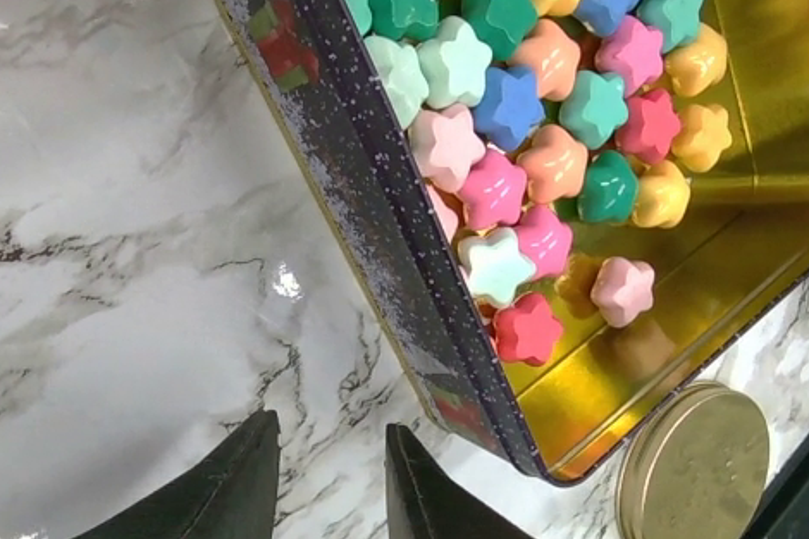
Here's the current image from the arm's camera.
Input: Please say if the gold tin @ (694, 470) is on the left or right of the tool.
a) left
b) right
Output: b) right
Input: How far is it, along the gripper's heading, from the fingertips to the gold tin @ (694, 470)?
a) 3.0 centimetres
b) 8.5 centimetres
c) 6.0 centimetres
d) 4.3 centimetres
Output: c) 6.0 centimetres
